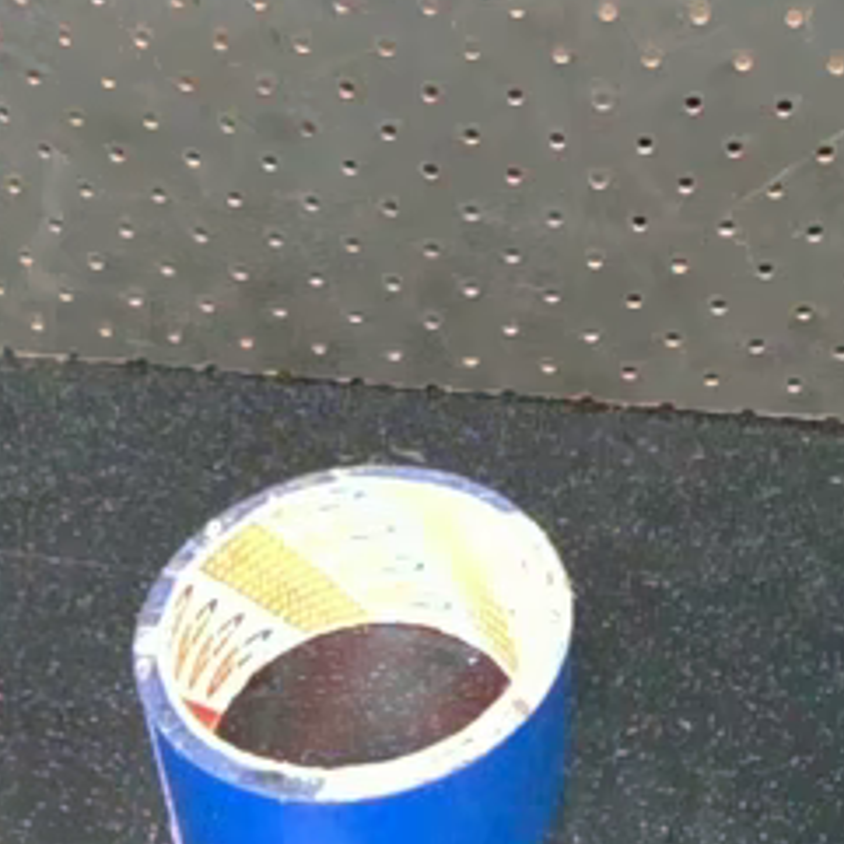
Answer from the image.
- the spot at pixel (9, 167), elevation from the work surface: 0.071 m
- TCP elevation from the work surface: 0.155 m
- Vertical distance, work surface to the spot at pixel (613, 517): 0.000 m
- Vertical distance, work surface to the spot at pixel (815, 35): 0.124 m
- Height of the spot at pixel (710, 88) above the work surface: 0.108 m
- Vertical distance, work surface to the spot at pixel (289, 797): 0.057 m
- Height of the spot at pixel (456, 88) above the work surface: 0.104 m
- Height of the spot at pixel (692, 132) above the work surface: 0.095 m
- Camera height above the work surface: 0.231 m
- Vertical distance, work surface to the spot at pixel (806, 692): 0.000 m
